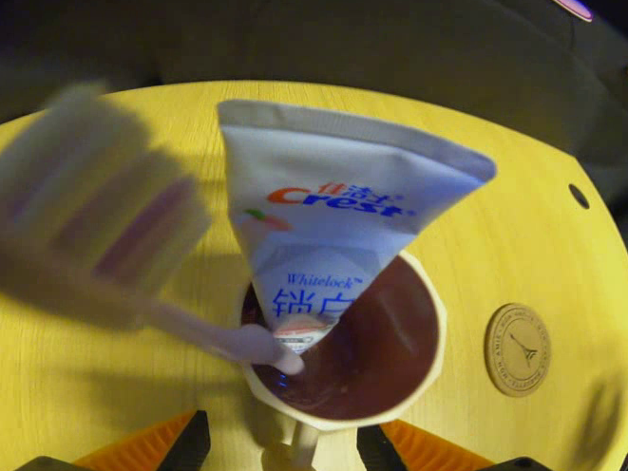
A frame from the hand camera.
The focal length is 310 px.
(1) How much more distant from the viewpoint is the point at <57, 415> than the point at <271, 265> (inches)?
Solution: roughly 1.8 inches
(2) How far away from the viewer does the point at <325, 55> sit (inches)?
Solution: roughly 11.7 inches
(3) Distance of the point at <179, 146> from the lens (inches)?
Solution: roughly 10.4 inches
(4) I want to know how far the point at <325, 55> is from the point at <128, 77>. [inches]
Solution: roughly 9.2 inches
